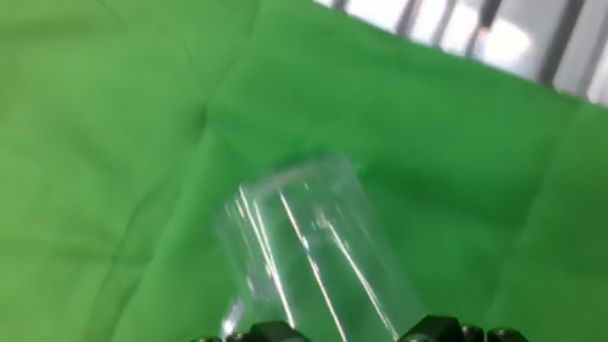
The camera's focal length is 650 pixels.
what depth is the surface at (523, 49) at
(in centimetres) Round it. That's 32 centimetres.
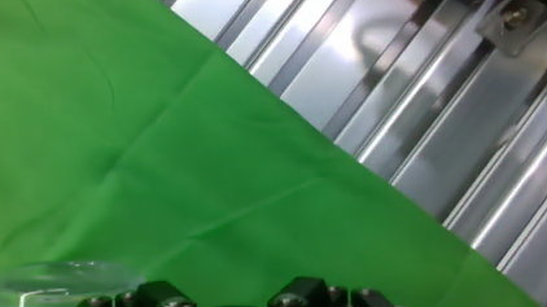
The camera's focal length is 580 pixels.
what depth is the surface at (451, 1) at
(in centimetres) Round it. That's 33 centimetres.
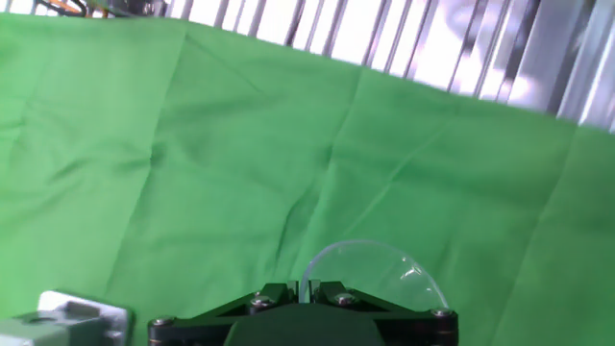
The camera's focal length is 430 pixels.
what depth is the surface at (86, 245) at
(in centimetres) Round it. That's 46 centimetres.
